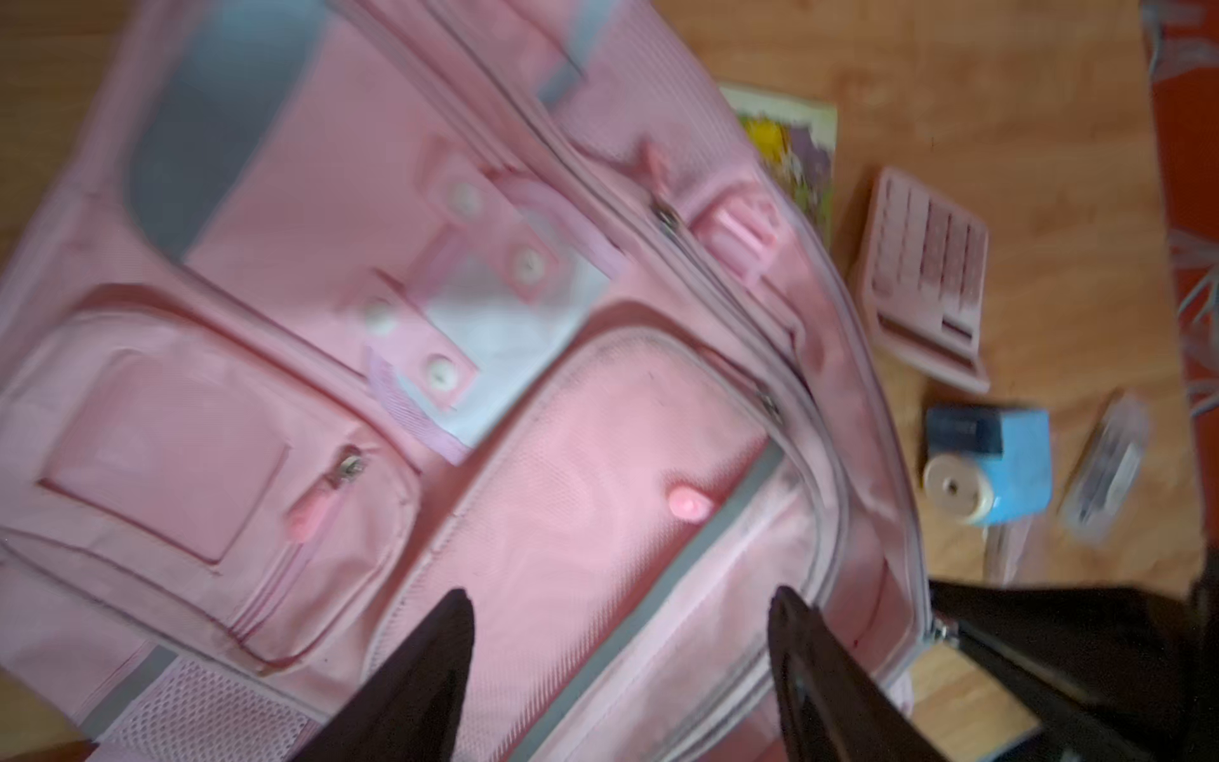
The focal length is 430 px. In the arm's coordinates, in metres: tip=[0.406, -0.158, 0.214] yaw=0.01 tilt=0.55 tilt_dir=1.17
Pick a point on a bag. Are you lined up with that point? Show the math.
Bag: pixel (429, 324)
Going straight down, the gripper lands at: (562, 500)
Offset right in the image ≈ -0.054 m
Offset up in the image ≈ 0.071 m
Image right, in the arm's axes = (cos(yaw), sin(yaw)) = (cos(0.01), sin(0.01)) = (1.000, 0.010)
Image up, in the arm's axes = (-sin(yaw), cos(yaw)) = (-0.010, 1.000)
Move = offset right × image right + offset up × image up = -0.054 × (1.000, 0.010) + 0.071 × (-0.010, 1.000) = (-0.055, 0.070) m
Goal = tip + move = (0.406, -0.158) + (-0.055, 0.070) = (0.351, -0.088) m
Length of the move = √((-0.055)² + 0.070²) = 0.089 m
Lined up (within 0.02 m)? 0.089 ≥ 0.02, so no
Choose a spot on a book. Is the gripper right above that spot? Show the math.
Book: pixel (789, 125)
Going straight down, the gripper lands at: (562, 500)
Offset right in the image ≈ 0.182 m
Offset up in the image ≈ 0.230 m
Image right, in the arm's axes = (cos(yaw), sin(yaw)) = (cos(0.01), sin(0.01)) = (1.000, 0.010)
Image up, in the arm's axes = (-sin(yaw), cos(yaw)) = (-0.010, 1.000)
Move = offset right × image right + offset up × image up = 0.182 × (1.000, 0.010) + 0.230 × (-0.010, 1.000) = (0.180, 0.232) m
Goal = tip + move = (0.406, -0.158) + (0.180, 0.232) = (0.586, 0.074) m
Length of the move = √(0.180² + 0.232²) = 0.294 m
Lined up (within 0.02 m)? 0.294 ≥ 0.02, so no
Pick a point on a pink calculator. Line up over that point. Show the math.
Pink calculator: pixel (920, 271)
Going straight down, the gripper lands at: (562, 500)
Offset right in the image ≈ 0.290 m
Offset up in the image ≈ 0.129 m
Image right, in the arm's axes = (cos(yaw), sin(yaw)) = (cos(0.01), sin(0.01)) = (1.000, 0.010)
Image up, in the arm's axes = (-sin(yaw), cos(yaw)) = (-0.010, 1.000)
Move = offset right × image right + offset up × image up = 0.290 × (1.000, 0.010) + 0.129 × (-0.010, 1.000) = (0.289, 0.132) m
Goal = tip + move = (0.406, -0.158) + (0.289, 0.132) = (0.695, -0.026) m
Length of the move = √(0.289² + 0.132²) = 0.318 m
Lined up before the move (within 0.02 m)? 0.318 ≥ 0.02, so no
